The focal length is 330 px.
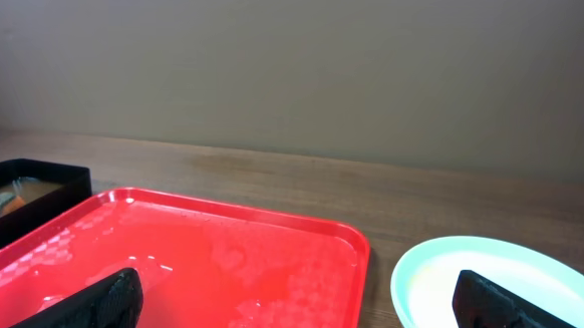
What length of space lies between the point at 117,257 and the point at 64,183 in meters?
0.242

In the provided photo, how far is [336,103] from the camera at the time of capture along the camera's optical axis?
1.996 ft

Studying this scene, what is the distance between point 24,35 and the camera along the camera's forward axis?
2.392 ft

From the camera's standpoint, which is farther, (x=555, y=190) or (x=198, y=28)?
(x=198, y=28)

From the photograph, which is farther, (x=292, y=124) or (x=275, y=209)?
(x=292, y=124)

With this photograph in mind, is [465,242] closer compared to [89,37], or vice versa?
[465,242]

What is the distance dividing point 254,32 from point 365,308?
493mm

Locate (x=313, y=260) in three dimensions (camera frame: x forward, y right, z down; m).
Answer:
(0.371, 0.025, 0.110)

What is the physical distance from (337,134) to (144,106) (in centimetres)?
43.0

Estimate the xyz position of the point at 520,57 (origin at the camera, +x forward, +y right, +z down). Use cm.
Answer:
(50.1, 35.9, -16.7)

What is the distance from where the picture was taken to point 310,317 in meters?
0.301

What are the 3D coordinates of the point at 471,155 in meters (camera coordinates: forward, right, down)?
(0.580, 0.324, -0.014)

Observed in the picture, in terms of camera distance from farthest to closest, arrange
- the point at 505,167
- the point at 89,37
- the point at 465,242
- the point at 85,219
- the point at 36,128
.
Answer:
the point at 36,128 > the point at 89,37 > the point at 505,167 > the point at 85,219 > the point at 465,242

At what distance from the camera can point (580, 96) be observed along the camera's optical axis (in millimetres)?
500

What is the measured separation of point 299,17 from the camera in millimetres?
563

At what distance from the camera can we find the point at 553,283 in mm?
320

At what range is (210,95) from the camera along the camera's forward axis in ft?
2.206

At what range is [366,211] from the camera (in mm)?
467

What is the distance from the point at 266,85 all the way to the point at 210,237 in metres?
0.331

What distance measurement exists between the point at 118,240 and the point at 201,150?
303 millimetres

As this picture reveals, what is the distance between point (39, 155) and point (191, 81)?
13.89 inches

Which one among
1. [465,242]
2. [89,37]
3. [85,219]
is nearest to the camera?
[465,242]

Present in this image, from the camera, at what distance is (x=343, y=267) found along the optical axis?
0.360 meters
